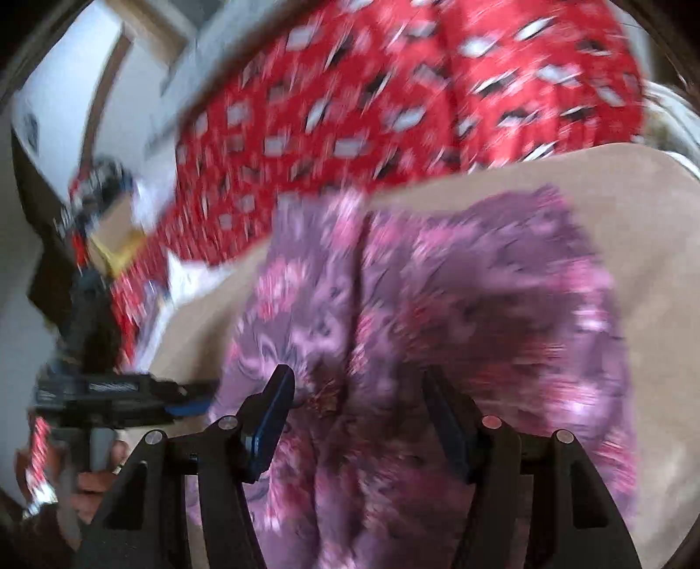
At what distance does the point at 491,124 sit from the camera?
23.2 cm

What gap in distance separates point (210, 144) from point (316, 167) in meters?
0.192

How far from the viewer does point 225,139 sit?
0.327 metres

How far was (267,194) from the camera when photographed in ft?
1.325

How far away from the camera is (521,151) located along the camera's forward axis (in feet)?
0.800

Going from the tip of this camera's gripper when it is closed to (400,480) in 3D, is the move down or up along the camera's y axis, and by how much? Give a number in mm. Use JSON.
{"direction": "down", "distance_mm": 54}

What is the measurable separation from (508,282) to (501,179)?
131mm

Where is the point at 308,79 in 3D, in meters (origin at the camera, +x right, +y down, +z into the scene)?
(-0.055, -0.265, 0.240)

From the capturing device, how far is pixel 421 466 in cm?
11.1

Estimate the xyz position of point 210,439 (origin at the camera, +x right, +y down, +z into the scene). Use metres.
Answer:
(-0.044, 0.043, 0.065)

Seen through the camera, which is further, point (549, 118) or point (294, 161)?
point (294, 161)

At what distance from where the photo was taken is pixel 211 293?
15.14 inches

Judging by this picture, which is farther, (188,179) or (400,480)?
(188,179)

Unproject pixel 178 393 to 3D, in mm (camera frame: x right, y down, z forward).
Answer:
(-129, 69, 158)

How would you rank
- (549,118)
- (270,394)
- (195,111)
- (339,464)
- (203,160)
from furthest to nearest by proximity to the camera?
(203,160), (195,111), (549,118), (339,464), (270,394)

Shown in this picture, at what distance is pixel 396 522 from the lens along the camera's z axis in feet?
0.318

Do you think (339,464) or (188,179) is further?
(188,179)

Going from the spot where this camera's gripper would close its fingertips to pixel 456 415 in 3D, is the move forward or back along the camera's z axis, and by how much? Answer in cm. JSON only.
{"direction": "back", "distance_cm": 5.1}

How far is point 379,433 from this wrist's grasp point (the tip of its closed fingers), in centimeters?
3.8

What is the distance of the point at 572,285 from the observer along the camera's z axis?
0.387 feet

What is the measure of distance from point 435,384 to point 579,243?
13.5 cm

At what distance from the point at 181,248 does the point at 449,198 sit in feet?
2.136

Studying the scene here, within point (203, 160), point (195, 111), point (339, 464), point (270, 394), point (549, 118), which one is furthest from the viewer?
point (203, 160)

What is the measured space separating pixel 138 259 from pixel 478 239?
104.9cm

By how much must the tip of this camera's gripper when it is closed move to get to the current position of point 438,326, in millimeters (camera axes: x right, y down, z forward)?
(47, -21, 20)

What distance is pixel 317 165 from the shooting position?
0.344 metres

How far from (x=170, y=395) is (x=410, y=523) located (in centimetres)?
17.3
